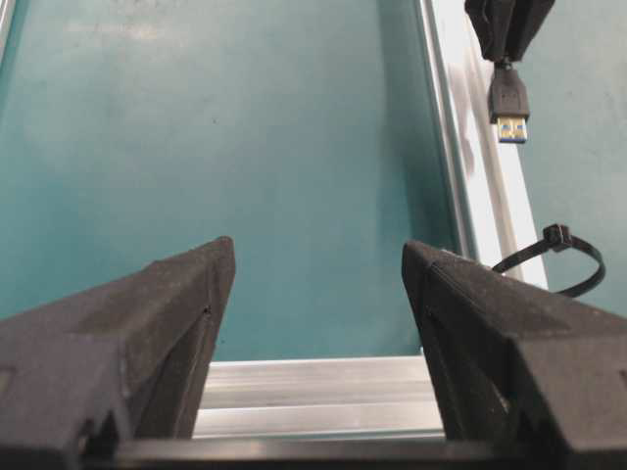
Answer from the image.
**Question:** hey which is further back, the spot at pixel (72, 126) or the spot at pixel (519, 237)
**Answer:** spot at pixel (72, 126)

**Question:** hey which is further back, the spot at pixel (45, 83) or the plug seen at (509, 103)
**Answer:** spot at pixel (45, 83)

**Question:** hey which is further back, the spot at pixel (285, 375) or the spot at pixel (609, 51)
**Answer:** spot at pixel (609, 51)

